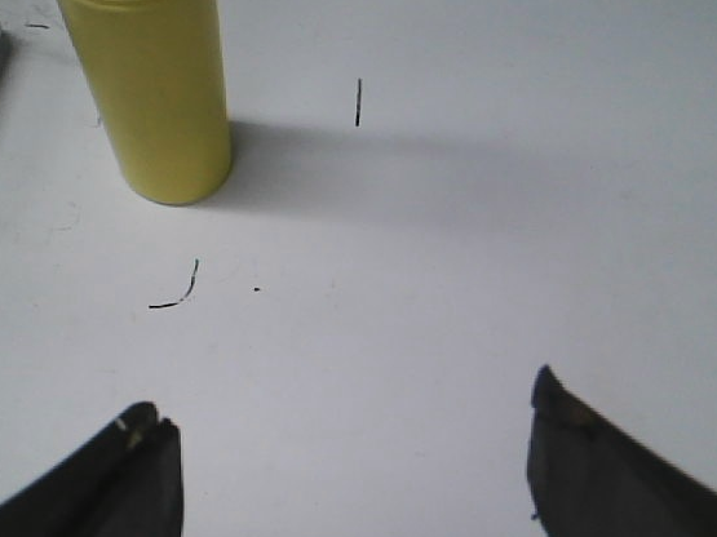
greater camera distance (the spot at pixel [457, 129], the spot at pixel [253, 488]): the spot at pixel [457, 129]
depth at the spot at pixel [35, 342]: 12 inches
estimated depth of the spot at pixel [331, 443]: 12 inches
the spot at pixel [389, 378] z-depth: 13 inches
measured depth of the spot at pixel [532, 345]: 14 inches
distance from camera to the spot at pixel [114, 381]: 12 inches
